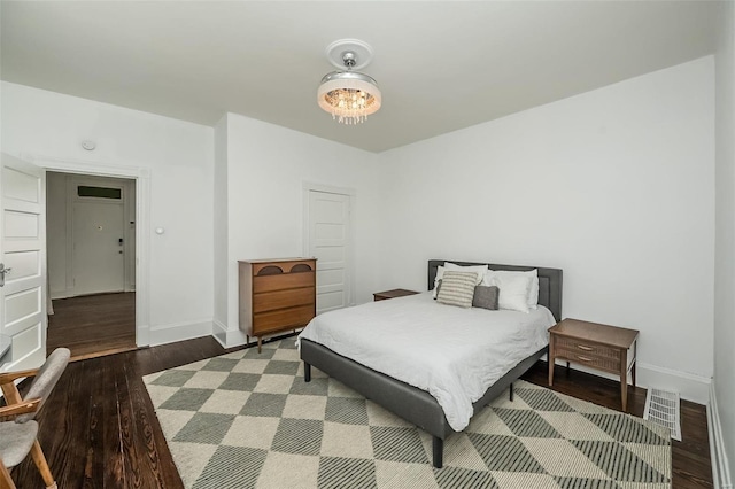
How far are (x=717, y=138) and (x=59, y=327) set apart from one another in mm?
7314

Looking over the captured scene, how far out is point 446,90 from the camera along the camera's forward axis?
116 inches

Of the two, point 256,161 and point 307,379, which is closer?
point 307,379

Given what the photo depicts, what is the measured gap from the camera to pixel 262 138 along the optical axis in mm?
3904

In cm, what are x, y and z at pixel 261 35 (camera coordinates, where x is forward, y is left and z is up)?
(218, 75, 147)

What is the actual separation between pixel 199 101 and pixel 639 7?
3722 mm

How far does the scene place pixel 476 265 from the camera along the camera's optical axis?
3.70 m

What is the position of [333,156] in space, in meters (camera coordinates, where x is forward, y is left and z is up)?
(4.68, 0.51, 1.33)

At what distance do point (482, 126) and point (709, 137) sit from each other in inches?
77.6

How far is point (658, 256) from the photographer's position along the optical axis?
8.57 ft

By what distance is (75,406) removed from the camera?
7.72 ft

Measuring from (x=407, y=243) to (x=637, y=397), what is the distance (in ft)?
9.98

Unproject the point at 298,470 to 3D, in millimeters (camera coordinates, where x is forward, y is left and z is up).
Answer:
(1720, 385, -1251)

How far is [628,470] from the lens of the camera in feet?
5.65

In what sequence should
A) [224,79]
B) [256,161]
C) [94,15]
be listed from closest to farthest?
[94,15]
[224,79]
[256,161]

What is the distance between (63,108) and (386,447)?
4.35 meters

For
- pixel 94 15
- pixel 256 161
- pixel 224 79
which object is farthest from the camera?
pixel 256 161

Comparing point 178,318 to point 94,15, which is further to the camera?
point 178,318

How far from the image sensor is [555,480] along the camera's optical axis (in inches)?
64.9

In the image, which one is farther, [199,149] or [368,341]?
[199,149]

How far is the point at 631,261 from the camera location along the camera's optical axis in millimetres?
2746

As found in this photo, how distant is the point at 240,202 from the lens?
375 centimetres

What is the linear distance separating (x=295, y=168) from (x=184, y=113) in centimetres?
140
